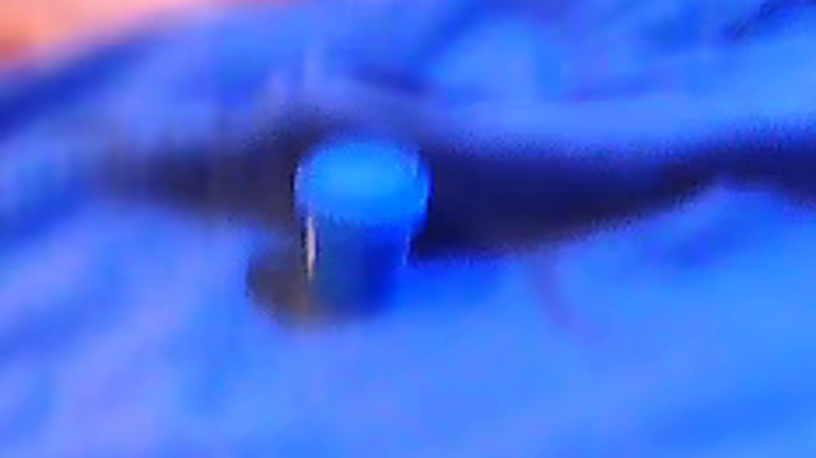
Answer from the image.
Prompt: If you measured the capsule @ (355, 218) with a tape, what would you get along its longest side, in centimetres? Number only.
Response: 4.9

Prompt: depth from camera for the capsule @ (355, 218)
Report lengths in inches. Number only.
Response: 16.5

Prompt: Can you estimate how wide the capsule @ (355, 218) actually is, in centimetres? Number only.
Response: 3.4

